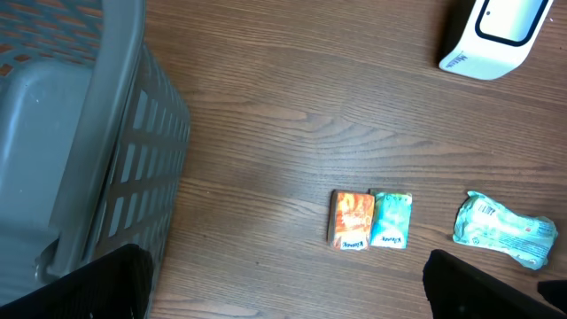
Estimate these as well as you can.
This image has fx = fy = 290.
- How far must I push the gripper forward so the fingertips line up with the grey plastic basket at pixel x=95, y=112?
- Estimated 4.1 cm.
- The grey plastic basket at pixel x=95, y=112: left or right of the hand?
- Left, as far as I can tell.
